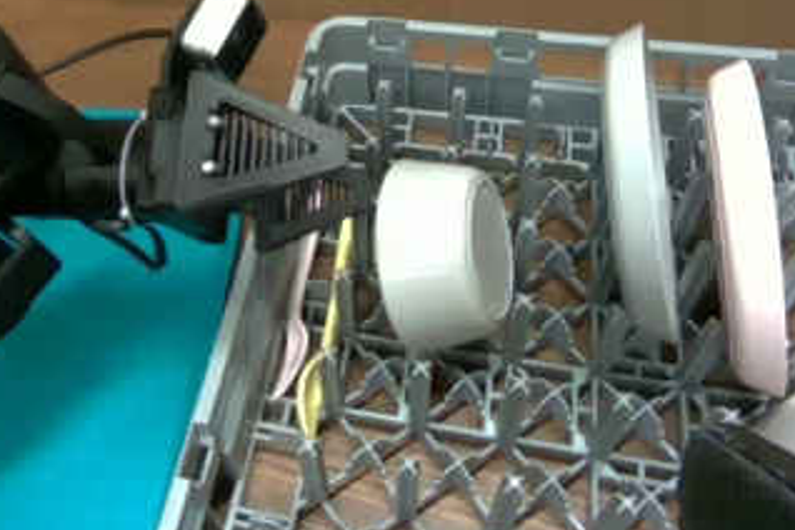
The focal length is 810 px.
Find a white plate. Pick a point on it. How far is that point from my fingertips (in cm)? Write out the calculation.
Where the fingertips would meet: pixel (295, 466), depth ≈ 9.5 cm
White plate: pixel (636, 168), depth ≈ 39.1 cm
Forward = object depth - fingertip depth = 39.1 - 9.5 = 29.6 cm
Right of the fingertips ≈ 16.4 cm
Down from the fingertips ≈ -3.4 cm
Total distance = √(forward² + right² + down²) = √(29.6² + 16.4² + (-3.4)²) = 34.0 cm
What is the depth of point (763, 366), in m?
0.384
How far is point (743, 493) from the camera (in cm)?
8.3
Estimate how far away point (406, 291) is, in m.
0.452
